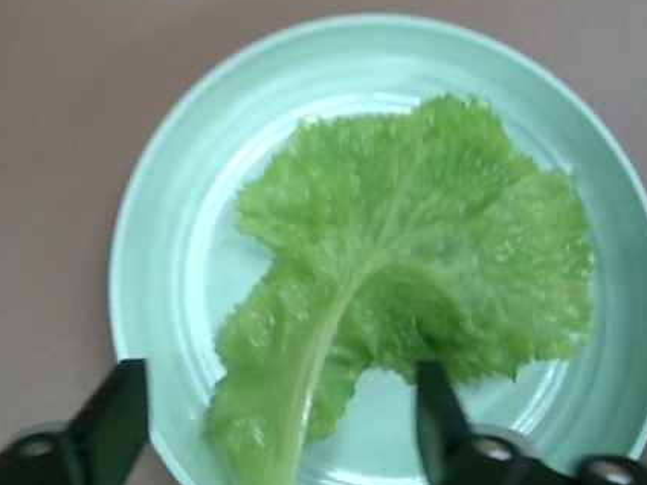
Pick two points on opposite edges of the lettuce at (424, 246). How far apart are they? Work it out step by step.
True size ≈ 13.8 cm
Edge pixels: (226, 367), (549, 171)
Size in the image = √((549 − 226)² + (367 − 171)²) = 378 px
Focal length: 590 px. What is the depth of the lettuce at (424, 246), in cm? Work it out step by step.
Distance from the camera = focal length × true size / size in the image = 590 × 13.8 / 378 = 21.5 cm
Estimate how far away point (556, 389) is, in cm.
22.0
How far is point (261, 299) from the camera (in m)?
0.210
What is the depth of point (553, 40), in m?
0.274
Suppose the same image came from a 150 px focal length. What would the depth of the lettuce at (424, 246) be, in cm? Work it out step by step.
Distance from the camera = focal length × true size / size in the image = 150 × 13.8 / 378 = 5.5 cm
